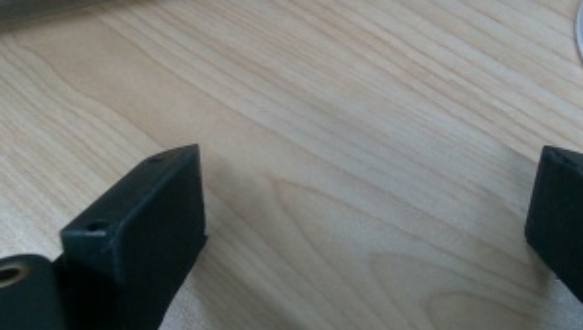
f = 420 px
Question: Estimate how far from the lens the spot at (570, 70) is.
Answer: ~4.6 inches

Question: Which one is closer to the lens, the spot at (88, 117) or the spot at (449, 280), in this image?
Answer: the spot at (449, 280)

Question: Guess how far the spot at (253, 88) is from the lens.
Answer: ~4.9 inches

